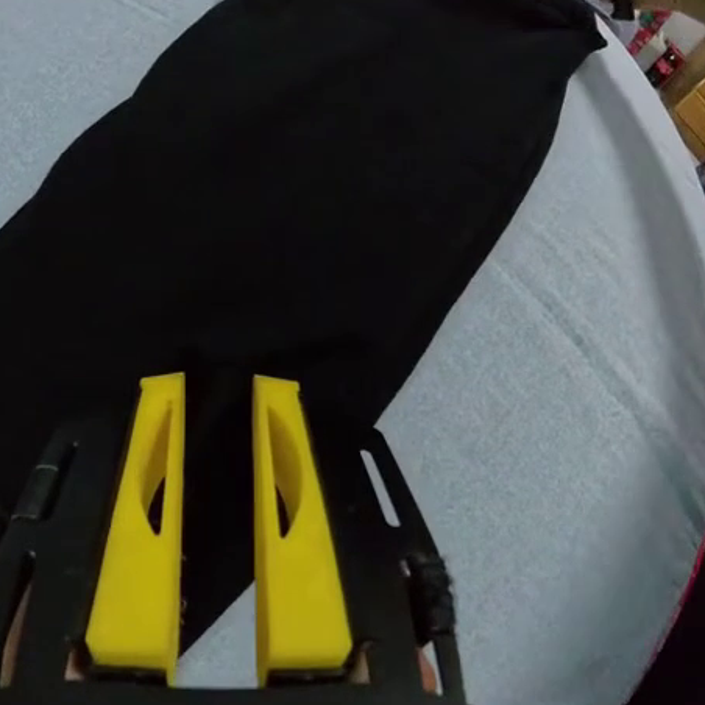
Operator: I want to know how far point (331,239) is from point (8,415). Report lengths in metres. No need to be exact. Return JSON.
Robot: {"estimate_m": 0.17}
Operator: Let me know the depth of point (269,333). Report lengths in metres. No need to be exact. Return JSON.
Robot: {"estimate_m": 0.20}
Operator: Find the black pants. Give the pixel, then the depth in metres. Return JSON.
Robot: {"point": [273, 144], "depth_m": 0.21}
